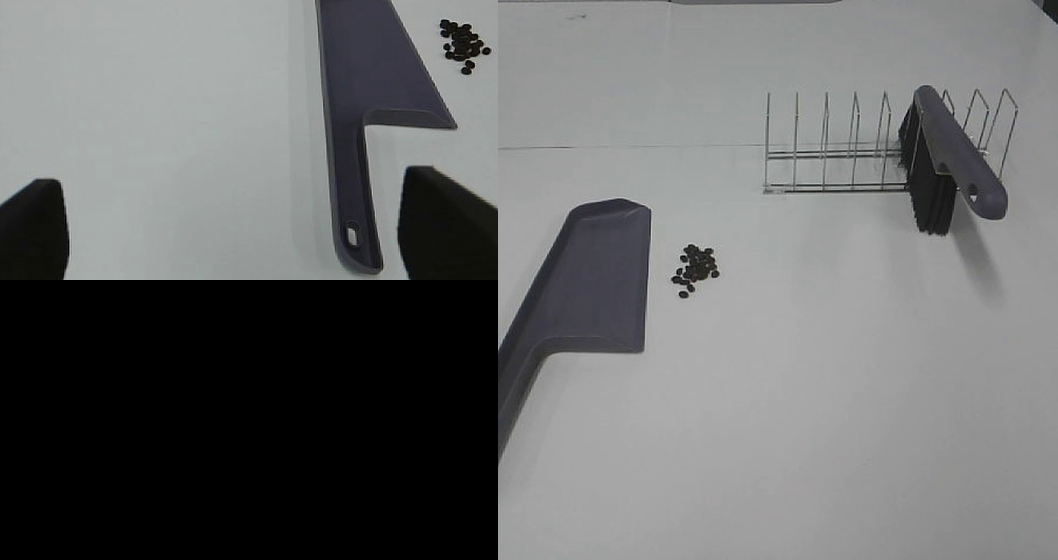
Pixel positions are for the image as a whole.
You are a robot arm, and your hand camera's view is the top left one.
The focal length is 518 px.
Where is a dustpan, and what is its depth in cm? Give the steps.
Pixel: (374, 64)
Endpoints: (324, 125), (451, 115)
Apparent span = √((451 - 324)² + (125 - 115)²) = 127 px
Physical span ≈ 10.6 cm
Distance = focal length · physical span / apparent span = 518 · 10.6 / 127 = 43.2 cm
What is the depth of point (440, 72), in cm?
47.0
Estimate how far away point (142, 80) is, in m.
0.455
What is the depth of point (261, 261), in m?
0.352
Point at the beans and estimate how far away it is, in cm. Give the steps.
Pixel: (463, 44)
Endpoints: (440, 24), (475, 57)
Apparent span = √((475 - 440)² + (57 - 24)²) = 48 px
Physical span ≈ 4.5 cm
Distance = focal length · physical span / apparent span = 518 · 4.5 / 48 = 48.6 cm
